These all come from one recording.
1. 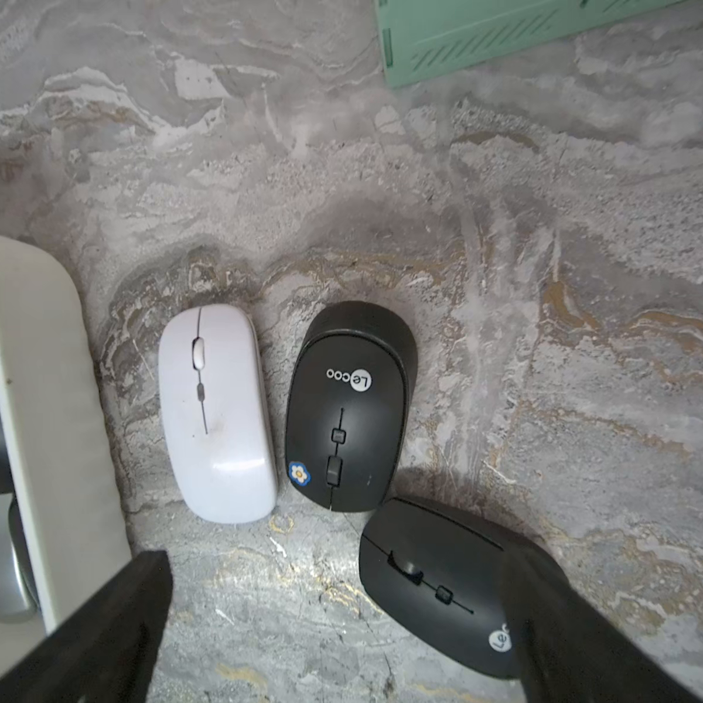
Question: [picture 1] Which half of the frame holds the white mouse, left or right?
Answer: left

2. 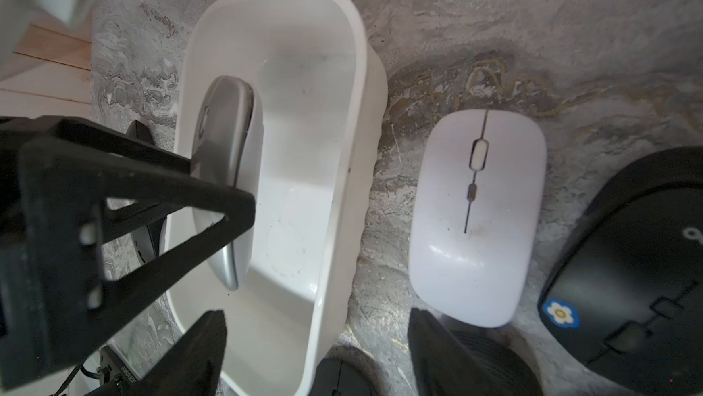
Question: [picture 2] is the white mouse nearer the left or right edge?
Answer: right

